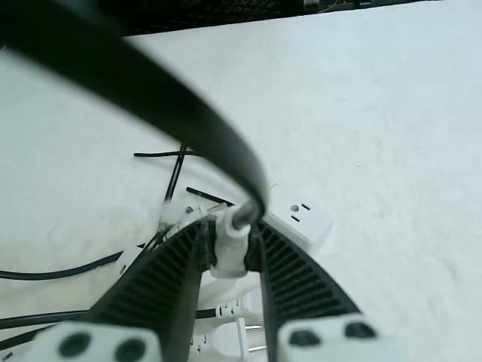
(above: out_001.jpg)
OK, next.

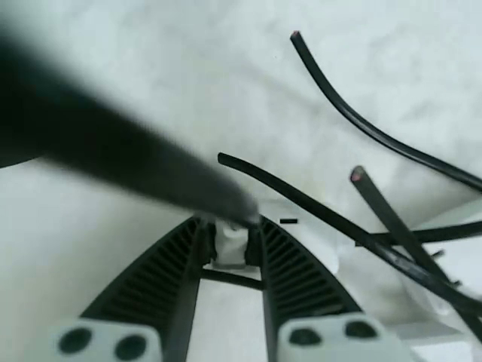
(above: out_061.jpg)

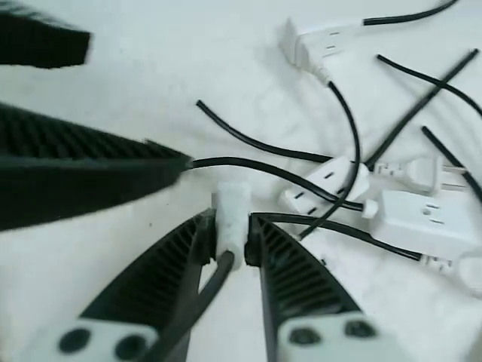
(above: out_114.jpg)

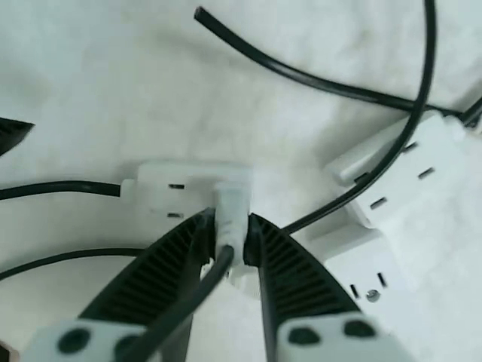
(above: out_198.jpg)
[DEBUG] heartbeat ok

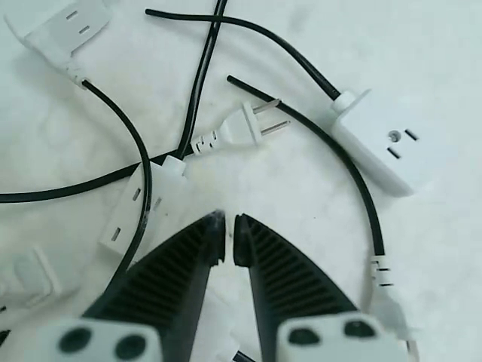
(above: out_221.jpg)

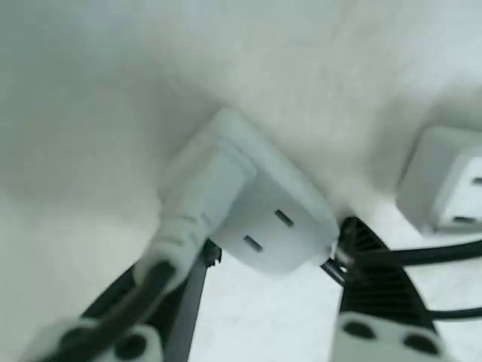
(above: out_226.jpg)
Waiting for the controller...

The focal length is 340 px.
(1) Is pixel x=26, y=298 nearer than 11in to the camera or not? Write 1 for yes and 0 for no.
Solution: 1
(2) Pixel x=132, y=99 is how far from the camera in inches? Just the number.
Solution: 3.6
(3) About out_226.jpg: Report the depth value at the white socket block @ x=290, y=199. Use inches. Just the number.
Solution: 3.8
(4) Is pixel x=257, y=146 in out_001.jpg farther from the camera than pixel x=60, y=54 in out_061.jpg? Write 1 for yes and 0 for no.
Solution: 1
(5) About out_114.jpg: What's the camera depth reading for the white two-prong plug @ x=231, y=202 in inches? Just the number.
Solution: 5.2
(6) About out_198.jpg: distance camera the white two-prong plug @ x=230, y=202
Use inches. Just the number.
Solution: 5.3
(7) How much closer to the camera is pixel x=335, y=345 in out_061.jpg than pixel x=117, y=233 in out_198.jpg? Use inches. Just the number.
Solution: 3.3
